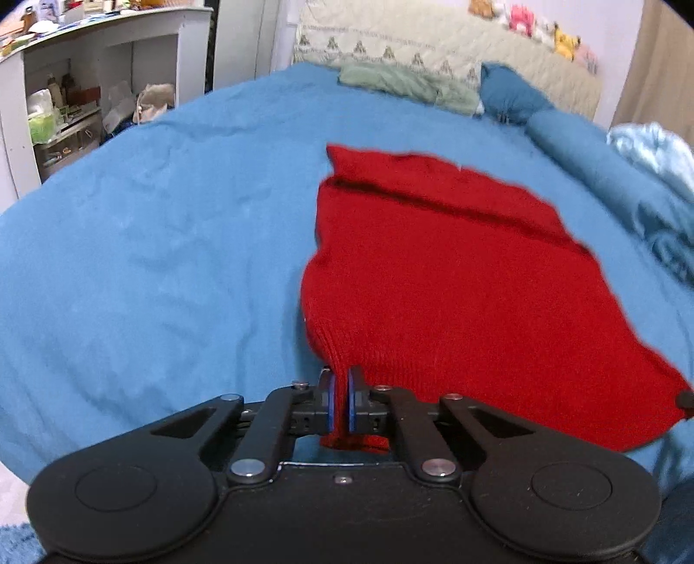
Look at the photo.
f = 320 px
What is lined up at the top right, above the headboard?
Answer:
It is a row of small, colorful plush toys.
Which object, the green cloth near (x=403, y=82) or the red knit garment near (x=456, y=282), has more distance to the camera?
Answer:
green cloth
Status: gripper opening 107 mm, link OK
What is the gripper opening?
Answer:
The gripper opening is 107 mm.
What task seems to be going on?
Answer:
Folding a red garment
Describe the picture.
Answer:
A black gripper is at the edge of a red knit garment laid out on a blue-covered bed, with pillows, a cream headboard and a cluttered white desk behind.
